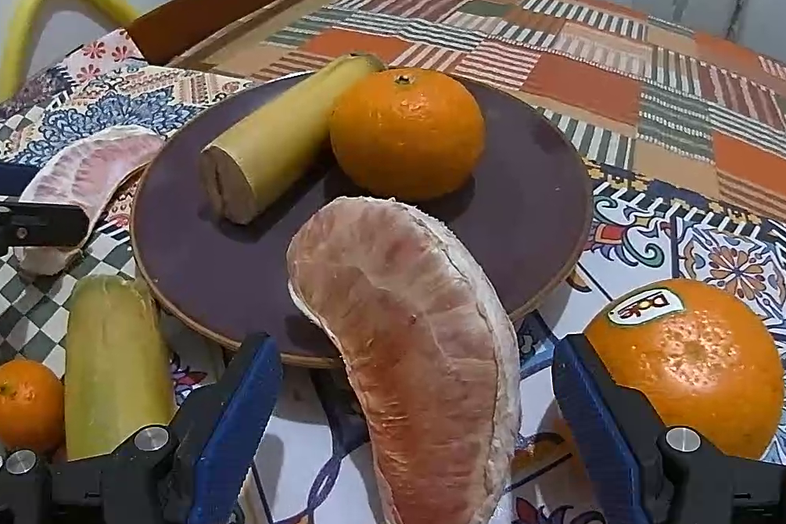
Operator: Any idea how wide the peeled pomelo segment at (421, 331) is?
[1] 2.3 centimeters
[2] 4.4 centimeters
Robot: [2] 4.4 centimeters
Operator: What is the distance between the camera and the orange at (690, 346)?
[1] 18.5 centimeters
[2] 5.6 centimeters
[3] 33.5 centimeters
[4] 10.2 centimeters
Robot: [4] 10.2 centimeters
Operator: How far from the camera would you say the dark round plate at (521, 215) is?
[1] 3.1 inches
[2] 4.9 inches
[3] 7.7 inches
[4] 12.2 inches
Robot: [3] 7.7 inches
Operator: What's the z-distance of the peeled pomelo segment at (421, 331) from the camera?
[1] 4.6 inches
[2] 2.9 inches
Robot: [1] 4.6 inches
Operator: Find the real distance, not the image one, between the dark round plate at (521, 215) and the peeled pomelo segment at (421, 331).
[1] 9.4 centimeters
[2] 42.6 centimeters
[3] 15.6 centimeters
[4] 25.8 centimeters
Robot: [1] 9.4 centimeters
